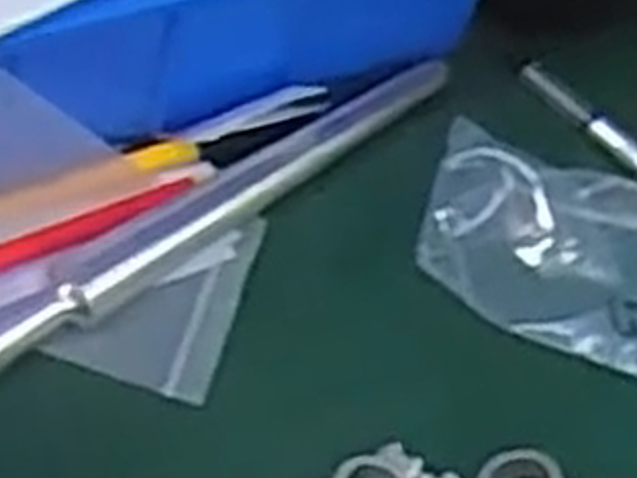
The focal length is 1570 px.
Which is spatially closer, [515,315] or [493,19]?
[515,315]

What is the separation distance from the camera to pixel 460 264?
56.4 centimetres

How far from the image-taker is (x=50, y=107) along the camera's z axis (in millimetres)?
528

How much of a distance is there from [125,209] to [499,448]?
14.8cm

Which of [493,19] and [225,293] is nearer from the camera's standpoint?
[225,293]

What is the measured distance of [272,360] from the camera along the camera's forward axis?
531 mm

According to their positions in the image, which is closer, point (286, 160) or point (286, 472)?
point (286, 472)

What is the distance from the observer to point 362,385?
20.83 inches

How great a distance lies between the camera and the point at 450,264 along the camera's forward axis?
55.9cm

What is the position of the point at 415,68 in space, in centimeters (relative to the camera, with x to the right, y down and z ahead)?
(3.7, -6.5, 60.9)

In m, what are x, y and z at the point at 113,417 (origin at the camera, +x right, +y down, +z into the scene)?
(-0.066, 0.057, 0.502)

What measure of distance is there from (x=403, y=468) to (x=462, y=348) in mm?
60

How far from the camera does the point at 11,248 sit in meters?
0.53

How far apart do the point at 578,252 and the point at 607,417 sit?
59 millimetres

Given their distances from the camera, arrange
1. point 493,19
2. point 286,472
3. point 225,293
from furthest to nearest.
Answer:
1. point 493,19
2. point 225,293
3. point 286,472

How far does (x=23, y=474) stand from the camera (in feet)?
1.57

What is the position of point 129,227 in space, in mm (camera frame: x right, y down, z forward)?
(-64, -4, 532)

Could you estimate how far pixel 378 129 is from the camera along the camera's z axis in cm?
59.3

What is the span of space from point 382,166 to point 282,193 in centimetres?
4.2

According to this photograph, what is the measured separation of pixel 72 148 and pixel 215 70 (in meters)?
0.06

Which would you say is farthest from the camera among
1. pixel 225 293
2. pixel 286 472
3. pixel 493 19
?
pixel 493 19

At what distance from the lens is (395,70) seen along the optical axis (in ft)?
2.00

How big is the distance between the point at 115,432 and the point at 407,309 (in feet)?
0.38
